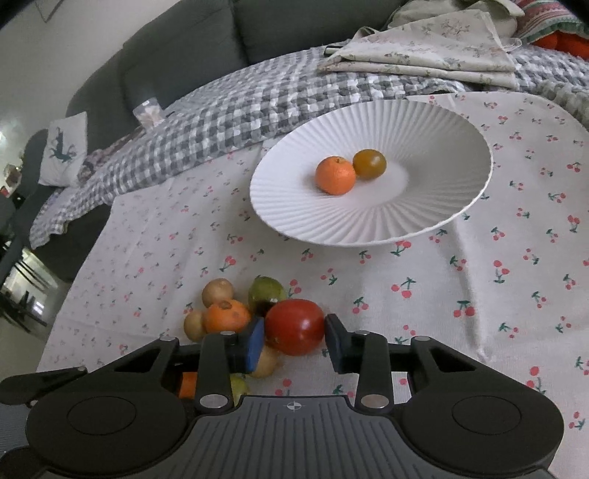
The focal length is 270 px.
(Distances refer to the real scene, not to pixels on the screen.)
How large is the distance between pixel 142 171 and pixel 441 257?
539 mm

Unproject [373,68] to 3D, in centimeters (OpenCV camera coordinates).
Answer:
(11.4, -27.3, 32.5)

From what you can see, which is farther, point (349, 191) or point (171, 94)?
point (171, 94)

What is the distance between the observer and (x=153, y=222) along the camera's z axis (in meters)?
0.39

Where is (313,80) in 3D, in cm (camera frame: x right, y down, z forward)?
(2.8, -27.6, 37.3)

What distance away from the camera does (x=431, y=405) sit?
51 millimetres

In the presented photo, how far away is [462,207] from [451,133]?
0.11 metres

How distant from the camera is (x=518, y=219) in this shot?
16.2 cm

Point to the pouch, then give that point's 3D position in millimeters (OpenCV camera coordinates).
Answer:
(148, 111), at (-387, -377, 576)

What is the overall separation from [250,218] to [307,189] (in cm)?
7.1

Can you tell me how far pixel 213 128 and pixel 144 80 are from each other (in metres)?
0.81

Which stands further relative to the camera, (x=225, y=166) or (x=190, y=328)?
(x=225, y=166)

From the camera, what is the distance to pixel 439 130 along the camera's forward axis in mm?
220

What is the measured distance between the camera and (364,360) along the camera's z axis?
0.252 feet

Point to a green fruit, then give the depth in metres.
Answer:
[239, 385], 0.156 metres

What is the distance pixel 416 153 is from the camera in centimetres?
23.6

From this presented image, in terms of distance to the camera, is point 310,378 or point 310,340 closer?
point 310,340

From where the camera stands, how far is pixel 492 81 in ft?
0.80

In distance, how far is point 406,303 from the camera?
16.6cm
